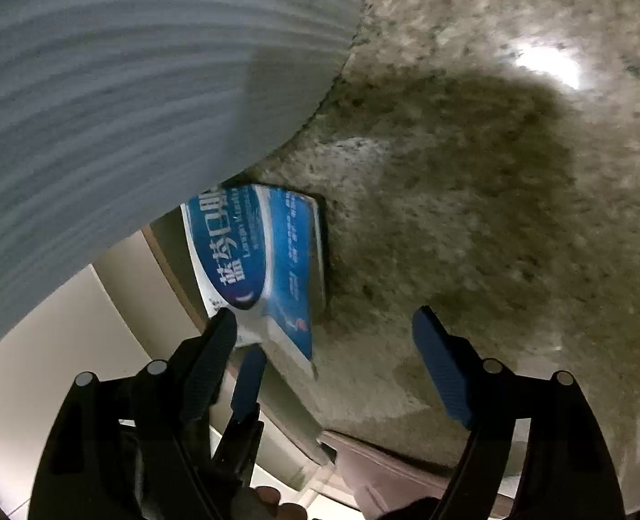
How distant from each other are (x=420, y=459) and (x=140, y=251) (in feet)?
1.316

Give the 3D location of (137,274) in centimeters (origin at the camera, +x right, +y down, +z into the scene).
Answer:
(-21.9, 2.2, 28.5)

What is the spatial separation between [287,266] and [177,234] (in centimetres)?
16.5

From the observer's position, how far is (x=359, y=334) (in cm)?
17.1

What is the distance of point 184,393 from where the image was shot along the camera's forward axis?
6.8cm

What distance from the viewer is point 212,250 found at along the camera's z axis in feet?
0.508

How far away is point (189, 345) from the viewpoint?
88 mm

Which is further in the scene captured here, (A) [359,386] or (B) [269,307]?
(A) [359,386]

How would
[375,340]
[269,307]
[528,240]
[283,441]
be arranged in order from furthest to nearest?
[283,441] → [269,307] → [375,340] → [528,240]

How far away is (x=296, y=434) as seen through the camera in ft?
1.399

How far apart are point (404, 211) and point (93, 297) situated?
32.3 cm

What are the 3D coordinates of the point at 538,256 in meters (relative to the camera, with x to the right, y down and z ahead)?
(0.085, 0.001, 0.085)

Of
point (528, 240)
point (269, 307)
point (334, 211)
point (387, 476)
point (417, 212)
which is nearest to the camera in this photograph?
point (528, 240)

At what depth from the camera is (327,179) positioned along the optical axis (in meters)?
0.126

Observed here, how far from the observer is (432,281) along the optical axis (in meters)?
0.122

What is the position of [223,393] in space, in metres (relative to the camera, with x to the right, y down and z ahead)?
(-0.139, 0.196, 0.358)

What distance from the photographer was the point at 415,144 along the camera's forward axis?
9.3 cm

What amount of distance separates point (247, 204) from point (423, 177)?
0.314ft

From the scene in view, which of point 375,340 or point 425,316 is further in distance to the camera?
point 375,340

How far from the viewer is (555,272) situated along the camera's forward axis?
8.3 centimetres

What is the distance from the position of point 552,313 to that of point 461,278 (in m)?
0.049

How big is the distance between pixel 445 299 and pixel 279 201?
0.095m
